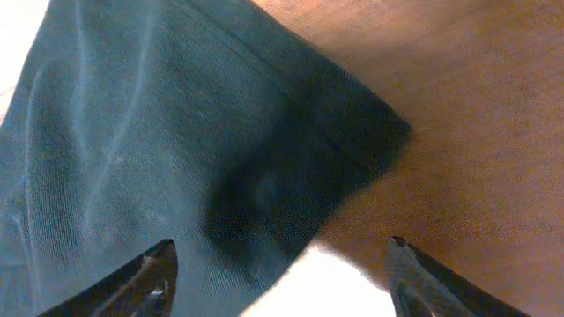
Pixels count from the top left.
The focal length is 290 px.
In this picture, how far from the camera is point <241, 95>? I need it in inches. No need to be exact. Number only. 5
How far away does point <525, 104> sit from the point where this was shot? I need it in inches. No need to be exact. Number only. 3
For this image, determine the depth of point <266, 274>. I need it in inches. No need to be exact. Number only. 5
